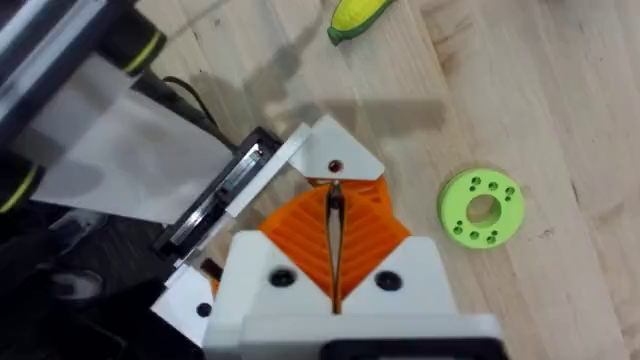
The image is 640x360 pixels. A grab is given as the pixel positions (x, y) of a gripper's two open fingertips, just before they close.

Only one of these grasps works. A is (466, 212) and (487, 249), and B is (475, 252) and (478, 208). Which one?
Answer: B

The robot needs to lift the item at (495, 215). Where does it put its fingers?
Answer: [[479, 204], [512, 168]]

